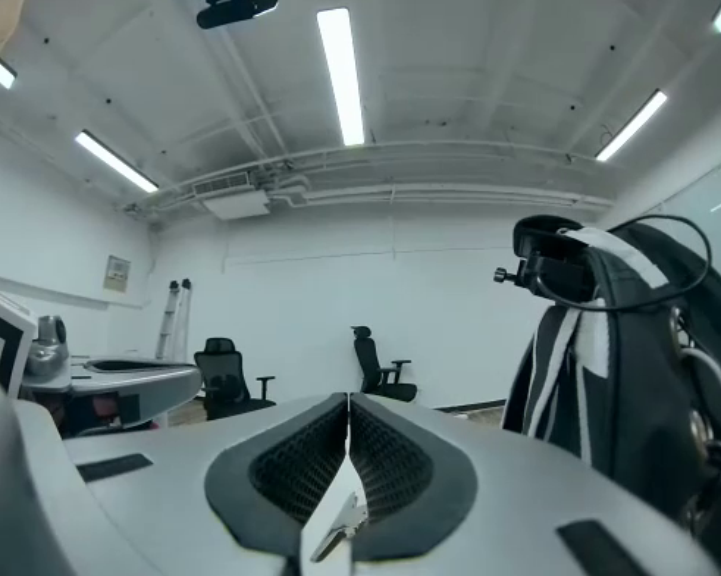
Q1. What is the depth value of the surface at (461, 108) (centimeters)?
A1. 218.4 centimeters

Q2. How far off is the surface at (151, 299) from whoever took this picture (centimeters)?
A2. 292.2 centimeters

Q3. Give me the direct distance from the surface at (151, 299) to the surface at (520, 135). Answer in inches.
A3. 255.2 inches

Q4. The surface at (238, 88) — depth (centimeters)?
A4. 162.6 centimeters

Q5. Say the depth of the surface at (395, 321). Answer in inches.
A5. 107.2 inches

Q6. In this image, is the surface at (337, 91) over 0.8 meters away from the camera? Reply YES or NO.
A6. YES

